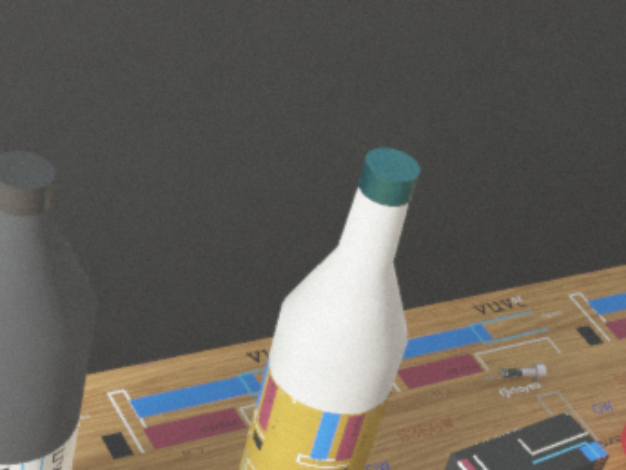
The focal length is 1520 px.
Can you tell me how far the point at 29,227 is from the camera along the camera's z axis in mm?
732

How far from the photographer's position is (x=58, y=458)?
811mm

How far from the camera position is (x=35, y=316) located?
742mm

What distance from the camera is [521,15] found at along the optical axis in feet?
4.807
